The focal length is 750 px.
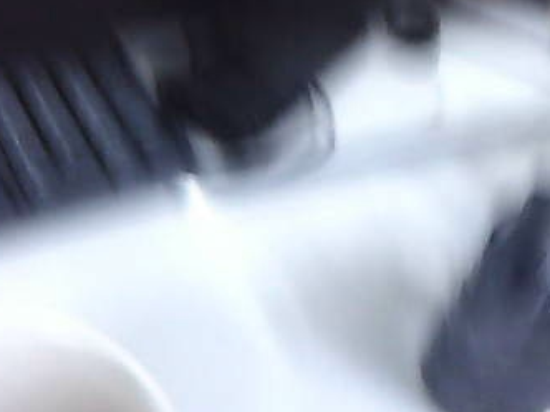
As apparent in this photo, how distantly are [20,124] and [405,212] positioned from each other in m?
0.201

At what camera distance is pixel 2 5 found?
0.309 meters

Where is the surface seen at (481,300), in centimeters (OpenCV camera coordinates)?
(7.8, 3.6, 28.2)

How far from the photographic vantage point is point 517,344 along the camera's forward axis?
28.1cm

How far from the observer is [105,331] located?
0.330 meters

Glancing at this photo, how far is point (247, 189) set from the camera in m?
0.399

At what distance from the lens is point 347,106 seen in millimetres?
461

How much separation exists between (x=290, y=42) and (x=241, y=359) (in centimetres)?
20.0

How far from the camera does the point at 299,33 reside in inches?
17.77

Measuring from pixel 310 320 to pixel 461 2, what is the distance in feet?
1.084

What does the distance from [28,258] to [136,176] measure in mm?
60

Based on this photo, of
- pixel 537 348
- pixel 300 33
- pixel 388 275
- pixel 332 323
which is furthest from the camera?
pixel 300 33

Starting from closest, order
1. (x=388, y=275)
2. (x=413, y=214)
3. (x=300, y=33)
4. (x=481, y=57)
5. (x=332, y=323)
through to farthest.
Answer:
(x=332, y=323) < (x=388, y=275) < (x=413, y=214) < (x=300, y=33) < (x=481, y=57)

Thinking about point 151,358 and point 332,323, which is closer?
point 151,358

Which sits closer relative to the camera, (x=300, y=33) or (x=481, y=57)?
(x=300, y=33)

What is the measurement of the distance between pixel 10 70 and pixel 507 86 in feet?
1.034

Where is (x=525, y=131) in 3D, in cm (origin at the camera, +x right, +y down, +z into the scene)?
(16.2, -4.8, 47.5)

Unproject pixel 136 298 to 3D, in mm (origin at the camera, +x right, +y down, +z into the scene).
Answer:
(-61, 41, 344)

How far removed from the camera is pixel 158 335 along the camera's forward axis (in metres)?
0.334

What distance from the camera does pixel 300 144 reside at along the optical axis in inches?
16.73

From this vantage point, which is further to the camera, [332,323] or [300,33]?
[300,33]

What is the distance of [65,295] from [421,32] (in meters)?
0.310

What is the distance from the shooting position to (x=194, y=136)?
40.8 cm
